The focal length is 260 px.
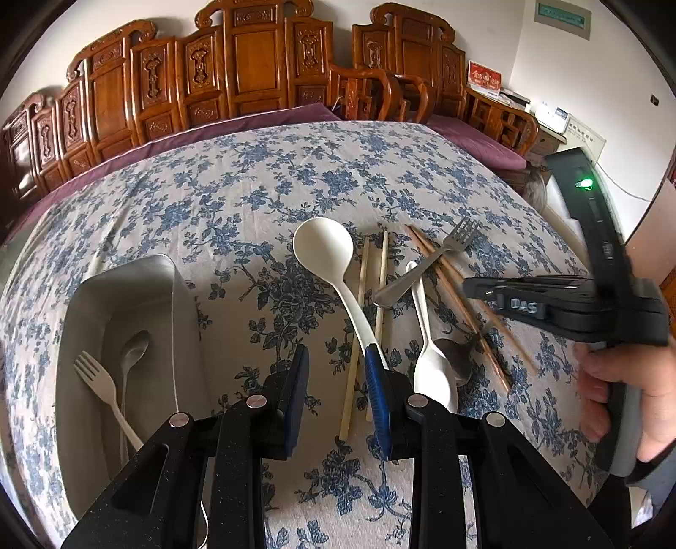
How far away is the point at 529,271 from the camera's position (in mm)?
269

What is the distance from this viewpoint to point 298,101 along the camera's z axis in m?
0.945

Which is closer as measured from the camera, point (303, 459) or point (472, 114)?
point (303, 459)

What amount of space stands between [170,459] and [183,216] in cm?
31.2

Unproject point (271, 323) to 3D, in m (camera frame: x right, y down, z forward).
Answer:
(-0.054, 0.029, 0.205)

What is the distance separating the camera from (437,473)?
4.7 cm

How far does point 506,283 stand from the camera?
5.85 inches

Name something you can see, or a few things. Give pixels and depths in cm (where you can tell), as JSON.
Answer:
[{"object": "white spoon", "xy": [430, 362], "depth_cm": 17.2}, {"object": "white ladle", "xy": [327, 253], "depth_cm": 23.7}, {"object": "metal spoon", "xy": [458, 352], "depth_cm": 19.0}, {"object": "white fork", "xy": [99, 380]}, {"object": "grey tray", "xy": [182, 320], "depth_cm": 15.6}]

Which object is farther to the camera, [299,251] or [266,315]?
[299,251]

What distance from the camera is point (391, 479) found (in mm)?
137

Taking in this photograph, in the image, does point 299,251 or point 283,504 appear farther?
point 299,251

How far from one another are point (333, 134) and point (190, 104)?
2.765ft

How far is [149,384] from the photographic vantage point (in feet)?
0.517

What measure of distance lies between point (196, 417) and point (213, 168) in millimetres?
381

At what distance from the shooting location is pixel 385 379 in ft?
0.305

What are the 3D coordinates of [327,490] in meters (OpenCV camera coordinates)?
(-0.007, 0.131, 0.131)

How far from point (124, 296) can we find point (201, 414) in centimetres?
13.9

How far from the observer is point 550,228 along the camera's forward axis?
346mm
